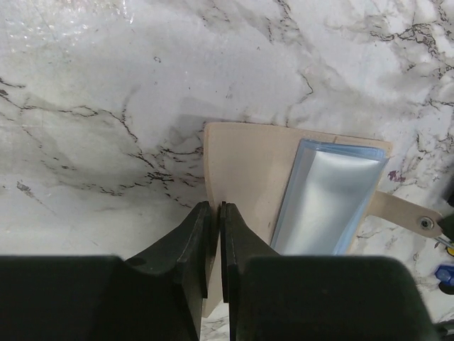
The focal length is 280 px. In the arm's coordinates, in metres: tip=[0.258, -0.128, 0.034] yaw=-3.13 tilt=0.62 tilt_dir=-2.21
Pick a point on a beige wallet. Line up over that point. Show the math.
Beige wallet: pixel (248, 158)
Spot straight below the gripper: (214, 206)
Offset right in the image ≈ 0.026 m
Offset up in the image ≈ 0.020 m
Image right, in the arm's axes = (cos(yaw), sin(yaw)) = (cos(-3.13), sin(-3.13)) = (-1.000, -0.012)
Image up, in the arm's axes = (-sin(yaw), cos(yaw)) = (0.012, -1.000)
Move = offset right × image right + offset up × image up = 0.026 × (-1.000, -0.012) + 0.020 × (0.012, -1.000) = (-0.026, -0.020) m
New position = tip + move = (0.258, -0.128) + (-0.026, -0.020) = (0.232, -0.148) m
Length of the move = √((-0.026)² + (-0.020)²) = 0.033 m
Already lined up (within 0.02 m)? 0.033 ≥ 0.02, so no
